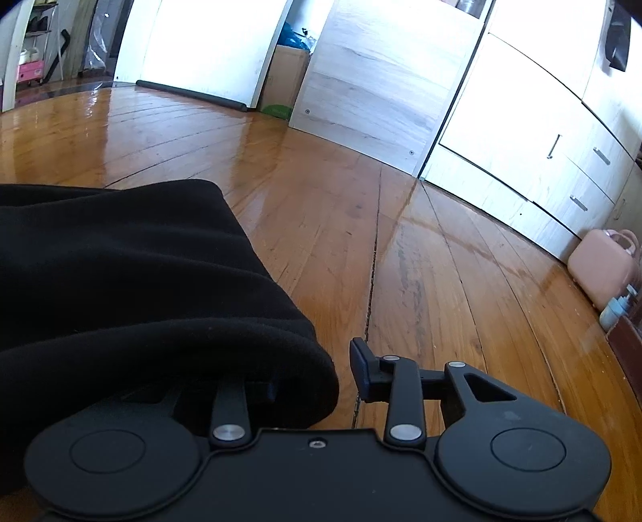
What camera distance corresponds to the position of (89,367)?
6.1cm

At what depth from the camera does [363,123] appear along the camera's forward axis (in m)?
0.793

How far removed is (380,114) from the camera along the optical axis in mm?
766

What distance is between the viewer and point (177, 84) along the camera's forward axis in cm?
93.3

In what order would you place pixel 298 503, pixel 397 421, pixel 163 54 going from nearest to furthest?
pixel 298 503 < pixel 397 421 < pixel 163 54

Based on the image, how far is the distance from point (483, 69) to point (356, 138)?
1.504 ft

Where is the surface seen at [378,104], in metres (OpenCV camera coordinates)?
(0.180, -0.505, 0.751)

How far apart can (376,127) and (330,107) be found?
0.150m

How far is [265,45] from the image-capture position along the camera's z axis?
0.774 meters

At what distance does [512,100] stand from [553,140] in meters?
0.183

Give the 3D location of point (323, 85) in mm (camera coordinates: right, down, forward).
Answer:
(21, -578, 763)

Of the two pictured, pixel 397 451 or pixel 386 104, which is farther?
pixel 386 104

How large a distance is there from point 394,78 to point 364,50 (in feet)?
0.403

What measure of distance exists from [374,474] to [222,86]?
116.9 cm

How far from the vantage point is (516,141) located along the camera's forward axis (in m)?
0.673

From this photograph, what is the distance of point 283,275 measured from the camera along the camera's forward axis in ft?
0.926

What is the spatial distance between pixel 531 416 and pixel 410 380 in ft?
0.125

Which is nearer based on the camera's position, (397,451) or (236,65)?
(397,451)

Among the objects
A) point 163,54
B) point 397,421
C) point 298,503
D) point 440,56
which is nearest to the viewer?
point 298,503

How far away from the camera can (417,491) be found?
1.58 inches

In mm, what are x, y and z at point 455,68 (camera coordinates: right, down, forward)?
(395, -595, 625)

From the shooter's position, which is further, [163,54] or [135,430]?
[163,54]

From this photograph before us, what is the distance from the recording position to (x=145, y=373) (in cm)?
7.1
